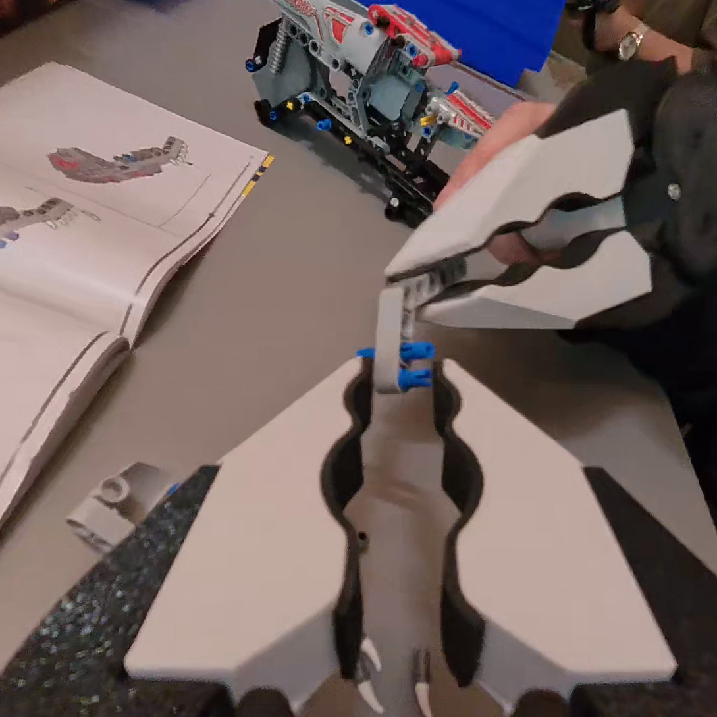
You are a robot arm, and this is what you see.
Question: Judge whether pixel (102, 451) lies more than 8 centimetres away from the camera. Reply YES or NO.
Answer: YES

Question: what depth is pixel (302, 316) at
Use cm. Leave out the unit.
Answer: 26.3

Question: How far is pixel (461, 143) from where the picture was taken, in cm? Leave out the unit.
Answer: 34.7

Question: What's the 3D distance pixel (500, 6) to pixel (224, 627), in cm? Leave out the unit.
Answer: 71.8

